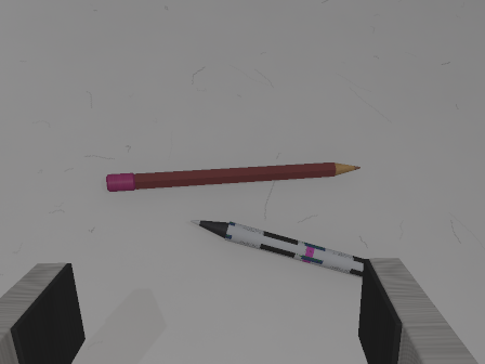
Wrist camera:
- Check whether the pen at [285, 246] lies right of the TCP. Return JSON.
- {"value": true}
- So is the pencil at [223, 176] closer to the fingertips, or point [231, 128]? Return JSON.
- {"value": "pencil at [223, 176]"}
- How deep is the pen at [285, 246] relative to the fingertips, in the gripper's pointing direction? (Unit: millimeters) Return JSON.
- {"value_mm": 127}
